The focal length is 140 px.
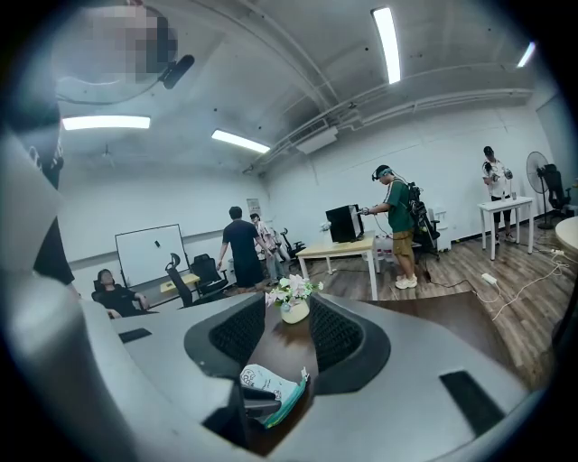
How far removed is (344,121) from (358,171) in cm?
114.3

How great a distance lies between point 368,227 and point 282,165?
302.6 cm

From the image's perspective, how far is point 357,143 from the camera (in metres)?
2.657

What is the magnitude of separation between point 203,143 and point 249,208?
6.858 ft

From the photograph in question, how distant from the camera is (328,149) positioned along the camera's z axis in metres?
3.101

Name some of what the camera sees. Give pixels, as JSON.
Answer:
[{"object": "pouch", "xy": [261, 383]}]

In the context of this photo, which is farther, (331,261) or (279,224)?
(279,224)

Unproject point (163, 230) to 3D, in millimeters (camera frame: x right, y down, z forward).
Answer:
(-2338, 51, 2023)

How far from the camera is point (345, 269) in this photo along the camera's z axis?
8.653ft

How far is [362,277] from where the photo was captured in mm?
2099

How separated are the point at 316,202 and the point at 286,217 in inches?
42.49

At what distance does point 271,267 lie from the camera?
2778 millimetres

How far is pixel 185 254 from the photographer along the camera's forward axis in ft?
7.494

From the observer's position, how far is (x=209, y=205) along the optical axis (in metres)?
3.001

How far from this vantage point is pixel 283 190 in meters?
4.125

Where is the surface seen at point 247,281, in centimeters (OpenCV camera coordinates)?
(-58.4, 77.5, 182.7)

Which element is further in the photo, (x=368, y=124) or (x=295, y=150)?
(x=295, y=150)

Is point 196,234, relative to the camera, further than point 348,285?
Yes
